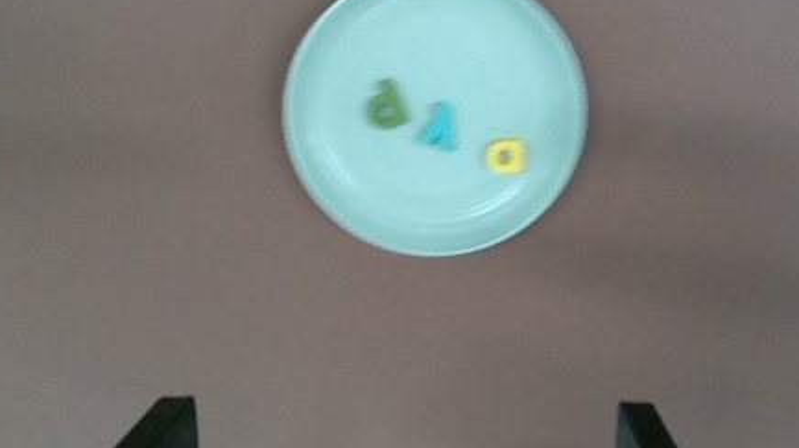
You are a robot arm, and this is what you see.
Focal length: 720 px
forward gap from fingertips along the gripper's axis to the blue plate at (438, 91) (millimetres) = 336
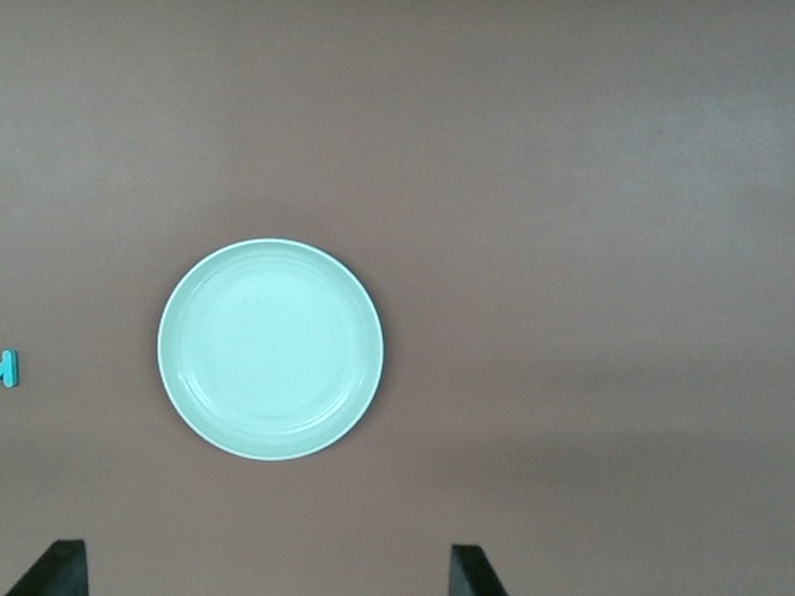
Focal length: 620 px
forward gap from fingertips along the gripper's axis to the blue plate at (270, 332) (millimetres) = 399
